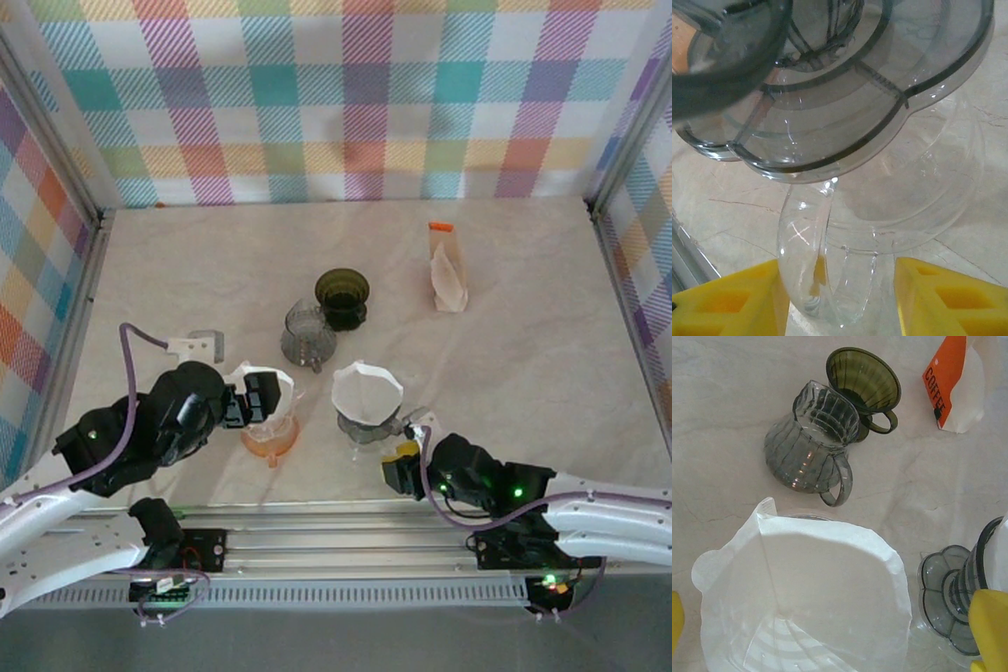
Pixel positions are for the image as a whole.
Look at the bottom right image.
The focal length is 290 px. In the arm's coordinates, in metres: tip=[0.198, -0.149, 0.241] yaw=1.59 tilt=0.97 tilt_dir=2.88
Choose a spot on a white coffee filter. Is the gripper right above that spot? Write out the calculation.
White coffee filter: at (813, 591)
Going straight down, the gripper lands at: (765, 622)
Error right in the image: about 0.030 m
Error up in the image: about 0.019 m
Image right, in the arm's axes = (cos(yaw), sin(yaw)) = (cos(1.59), sin(1.59)) = (-0.019, 1.000)
Image up, in the arm's axes = (-sin(yaw), cos(yaw)) = (-1.000, -0.019)
Move = error right * image right + error up * image up = 0.030 * (-0.019, 1.000) + 0.019 * (-1.000, -0.019) = (-0.020, 0.030) m
Target = tip + move = (0.198, -0.149) + (-0.020, 0.030) = (0.178, -0.119) m
Distance to move = sqrt((-0.020)^2 + 0.030^2) = 0.036 m
Lined up (within 0.02 m)? 0.036 >= 0.02, so no
